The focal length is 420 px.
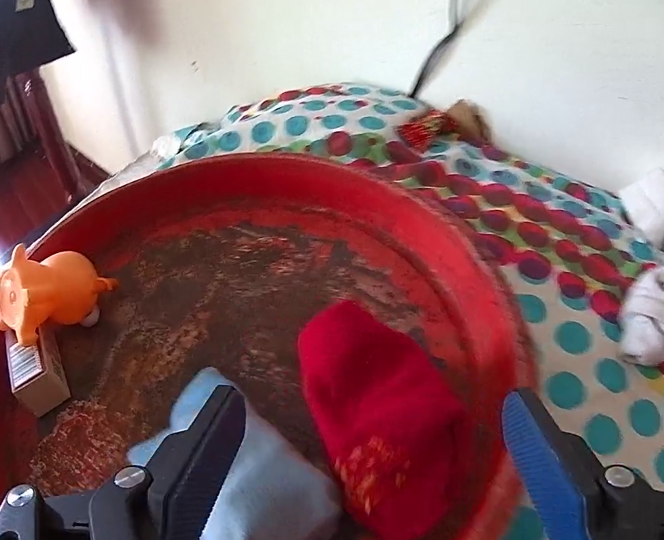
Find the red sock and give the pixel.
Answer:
(385, 423)

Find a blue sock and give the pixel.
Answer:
[267, 507]

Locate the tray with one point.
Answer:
(267, 176)

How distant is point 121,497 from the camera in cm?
6.6

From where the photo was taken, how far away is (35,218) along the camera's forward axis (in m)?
1.472

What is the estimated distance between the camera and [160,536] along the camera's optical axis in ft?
0.196

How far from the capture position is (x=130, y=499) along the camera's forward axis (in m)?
0.066

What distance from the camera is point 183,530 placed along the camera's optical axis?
6.6 centimetres

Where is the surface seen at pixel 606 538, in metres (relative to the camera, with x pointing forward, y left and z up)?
(0.050, -0.048, -0.048)

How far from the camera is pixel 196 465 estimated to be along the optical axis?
80mm

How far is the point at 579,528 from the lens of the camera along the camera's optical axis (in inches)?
2.24

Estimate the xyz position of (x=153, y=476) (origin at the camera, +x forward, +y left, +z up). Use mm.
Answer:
(74, 38, -42)

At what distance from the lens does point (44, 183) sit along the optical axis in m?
1.677

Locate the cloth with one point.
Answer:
[578,338]
